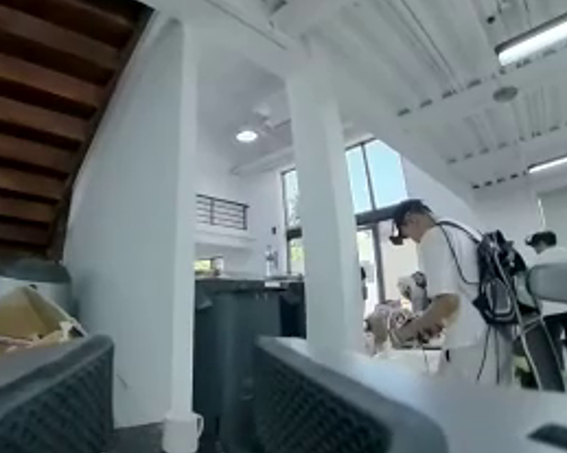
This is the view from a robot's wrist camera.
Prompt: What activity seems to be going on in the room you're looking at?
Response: Working with the hands at a table

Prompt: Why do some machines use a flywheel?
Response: A flywheel stores rotational energy and helps keep the machine's speed steady.

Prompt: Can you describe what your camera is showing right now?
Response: A bright, white-walled room with a high ceiling and tall windows, where a person in a white T-shirt and cap leans over some work, with large dark bins near a white column and wooden stairs at the upper left.

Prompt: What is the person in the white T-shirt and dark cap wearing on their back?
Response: There is a dark backpack on the person's back.

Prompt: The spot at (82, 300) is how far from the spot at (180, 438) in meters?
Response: About 1.67 m

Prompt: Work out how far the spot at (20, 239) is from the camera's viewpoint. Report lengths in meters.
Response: About 2.09 m

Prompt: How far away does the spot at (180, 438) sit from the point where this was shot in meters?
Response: About 0.69 m

